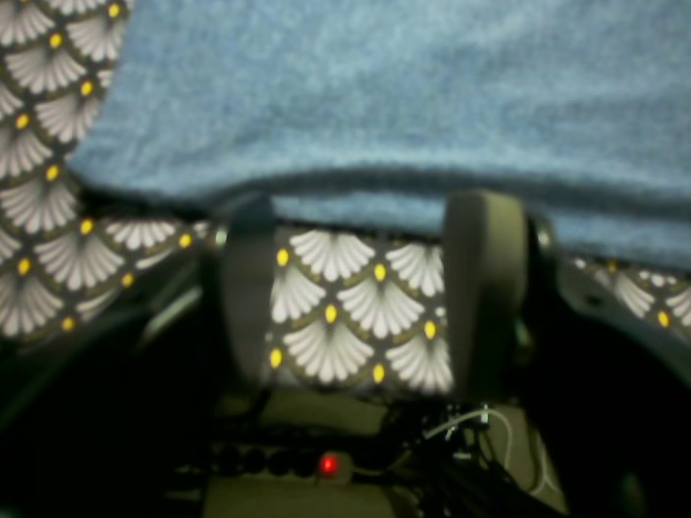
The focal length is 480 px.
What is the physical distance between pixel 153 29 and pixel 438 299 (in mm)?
172

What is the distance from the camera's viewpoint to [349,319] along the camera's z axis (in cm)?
18.8

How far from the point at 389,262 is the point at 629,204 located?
4.09 inches

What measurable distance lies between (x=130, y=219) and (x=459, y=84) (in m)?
0.150

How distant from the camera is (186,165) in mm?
200

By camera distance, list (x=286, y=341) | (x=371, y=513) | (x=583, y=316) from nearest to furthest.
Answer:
(x=583, y=316) → (x=286, y=341) → (x=371, y=513)

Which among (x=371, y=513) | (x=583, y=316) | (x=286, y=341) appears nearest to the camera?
(x=583, y=316)

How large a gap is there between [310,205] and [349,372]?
68 millimetres

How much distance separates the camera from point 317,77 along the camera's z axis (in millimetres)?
210

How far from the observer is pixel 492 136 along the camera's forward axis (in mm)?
207

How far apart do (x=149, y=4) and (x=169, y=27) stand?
16 millimetres

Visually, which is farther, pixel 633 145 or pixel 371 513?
pixel 371 513

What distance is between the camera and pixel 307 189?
19.8 centimetres

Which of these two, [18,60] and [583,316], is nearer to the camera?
[583,316]

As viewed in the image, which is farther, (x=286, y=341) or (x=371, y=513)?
(x=371, y=513)

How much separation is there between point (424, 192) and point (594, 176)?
0.072m

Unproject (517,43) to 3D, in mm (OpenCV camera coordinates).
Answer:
(79, -99, 217)

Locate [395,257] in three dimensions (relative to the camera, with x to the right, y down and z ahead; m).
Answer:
(0.020, -0.001, 0.195)

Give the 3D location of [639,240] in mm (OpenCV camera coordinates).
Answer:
(121, -7, 192)

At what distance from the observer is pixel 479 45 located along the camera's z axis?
0.709ft

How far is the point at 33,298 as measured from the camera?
187 mm

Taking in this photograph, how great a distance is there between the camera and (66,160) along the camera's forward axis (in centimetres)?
20.0

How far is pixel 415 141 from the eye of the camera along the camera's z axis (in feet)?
0.668
